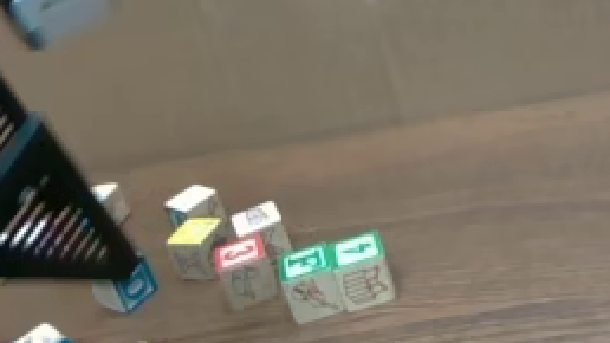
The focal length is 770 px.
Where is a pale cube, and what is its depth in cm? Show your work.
Position in the image: (249, 275)
Edge pixels: (235, 243), (258, 302)
Apparent span = √((258 − 235)² + (302 − 243)²) = 63 px
Real span ≈ 3.9 cm
Distance from the camera = focal length × real span / apparent span = 770 × 3.9 / 63 = 47.7 cm
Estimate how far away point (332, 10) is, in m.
0.628
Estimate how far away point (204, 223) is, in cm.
52.3
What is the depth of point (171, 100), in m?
0.718
